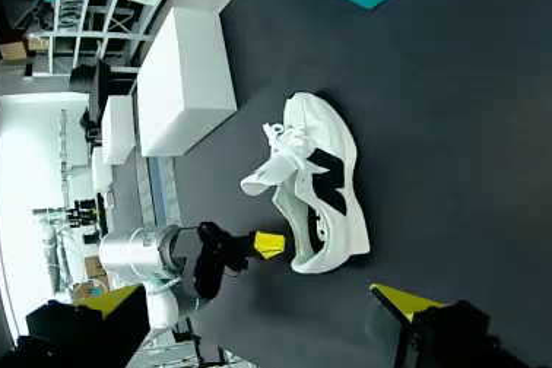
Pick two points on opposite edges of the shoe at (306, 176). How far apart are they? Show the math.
Real size ~ 24.1 cm
Opposite edges: (274, 125), (355, 253)
Size in the image = sqrt((355 - 274)**2 + (253 - 125)**2) = 151 px
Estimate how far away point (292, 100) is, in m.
0.493
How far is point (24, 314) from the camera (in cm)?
323.6
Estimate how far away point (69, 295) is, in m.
1.304
